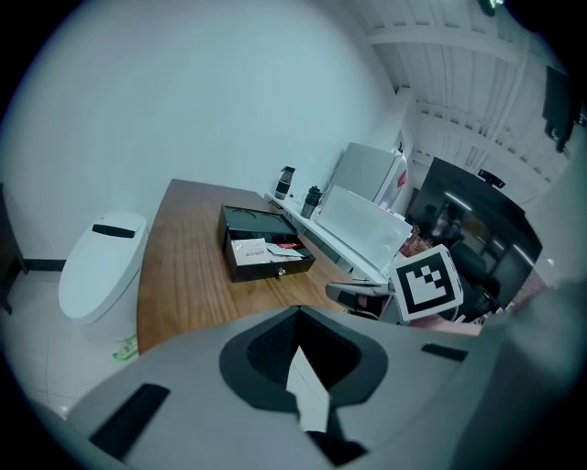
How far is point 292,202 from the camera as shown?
1067mm

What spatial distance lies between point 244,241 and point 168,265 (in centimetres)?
18.6

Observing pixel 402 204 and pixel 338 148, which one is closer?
pixel 338 148

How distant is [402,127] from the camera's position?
126.3 centimetres

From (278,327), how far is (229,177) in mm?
997

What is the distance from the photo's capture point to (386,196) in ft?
3.42

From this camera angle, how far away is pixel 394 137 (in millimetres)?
1289

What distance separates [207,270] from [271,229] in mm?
219

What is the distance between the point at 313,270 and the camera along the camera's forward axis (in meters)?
0.45

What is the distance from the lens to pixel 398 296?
12.1 centimetres

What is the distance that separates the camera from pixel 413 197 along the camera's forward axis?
150.44 inches

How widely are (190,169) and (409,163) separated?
4142mm

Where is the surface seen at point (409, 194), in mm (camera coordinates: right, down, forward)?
(3681, -1410, 3652)

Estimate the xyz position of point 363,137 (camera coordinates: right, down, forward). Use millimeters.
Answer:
(778, -1151, 1294)

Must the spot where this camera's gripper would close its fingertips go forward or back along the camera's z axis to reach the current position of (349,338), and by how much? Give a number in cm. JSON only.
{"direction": "back", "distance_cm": 4.9}

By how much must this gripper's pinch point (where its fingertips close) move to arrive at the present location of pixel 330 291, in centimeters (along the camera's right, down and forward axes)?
(4.8, 3.4, 10.3)

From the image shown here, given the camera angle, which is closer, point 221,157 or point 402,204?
point 221,157

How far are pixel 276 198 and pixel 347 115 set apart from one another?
1.08 meters

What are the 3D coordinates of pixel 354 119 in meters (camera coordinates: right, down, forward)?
(0.592, -1.189, 1.090)

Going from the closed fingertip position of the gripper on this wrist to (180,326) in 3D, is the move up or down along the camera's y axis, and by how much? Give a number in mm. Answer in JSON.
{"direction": "down", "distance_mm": 86}

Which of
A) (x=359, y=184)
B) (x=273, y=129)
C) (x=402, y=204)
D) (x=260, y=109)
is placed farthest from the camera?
(x=402, y=204)

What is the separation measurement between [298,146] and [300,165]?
0.535ft

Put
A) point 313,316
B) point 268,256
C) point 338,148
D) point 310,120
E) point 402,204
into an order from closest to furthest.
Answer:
point 313,316
point 268,256
point 310,120
point 338,148
point 402,204

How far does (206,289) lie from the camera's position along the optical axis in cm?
23.9

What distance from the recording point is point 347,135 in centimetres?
116.6

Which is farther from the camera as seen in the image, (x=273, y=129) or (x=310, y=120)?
(x=310, y=120)

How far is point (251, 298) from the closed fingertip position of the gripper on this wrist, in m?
0.20
